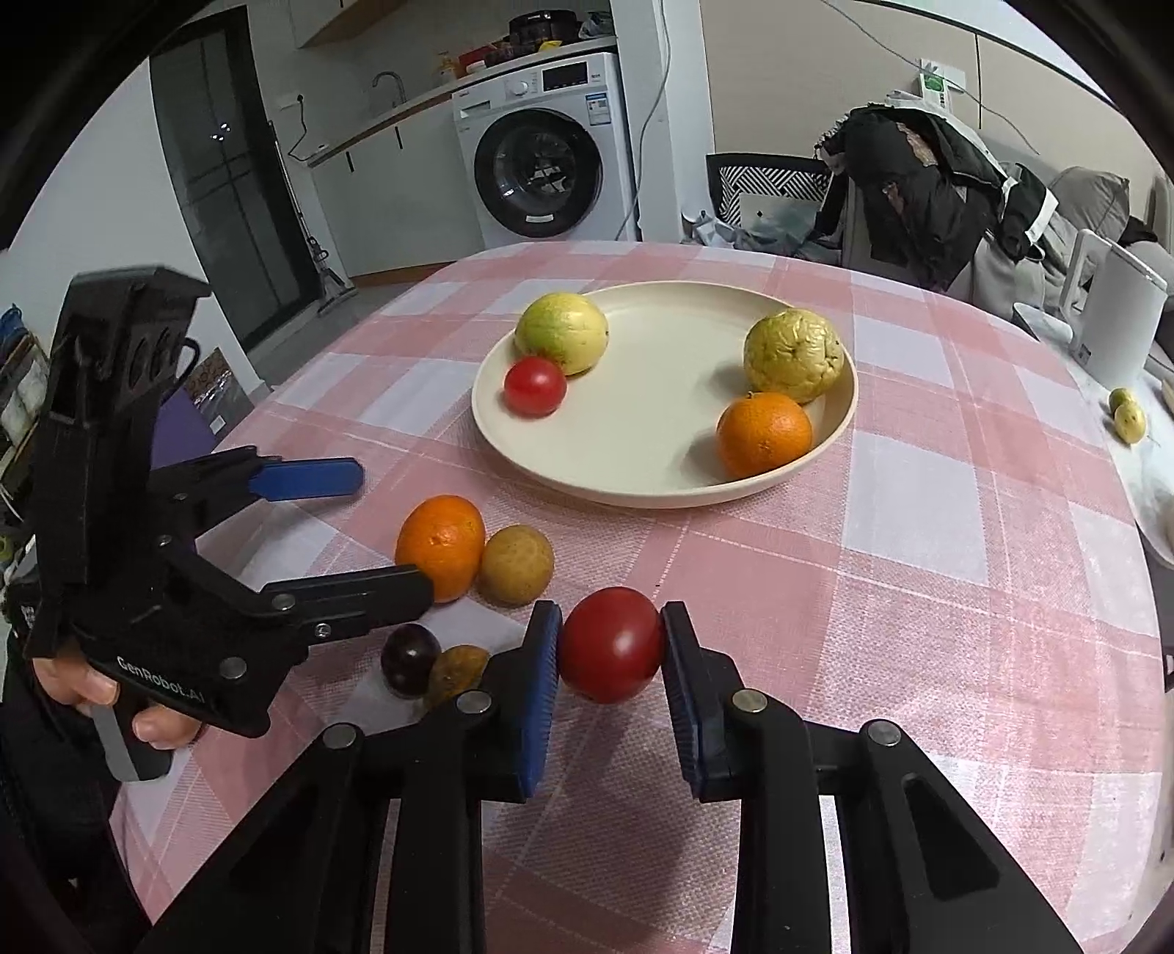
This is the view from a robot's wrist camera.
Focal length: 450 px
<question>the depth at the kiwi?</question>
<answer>Approximately 15.3 cm.</answer>
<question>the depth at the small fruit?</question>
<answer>Approximately 12.7 cm.</answer>
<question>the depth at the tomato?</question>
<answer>Approximately 10.6 cm.</answer>
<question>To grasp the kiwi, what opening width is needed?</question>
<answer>It measures about 2.6 cm.</answer>
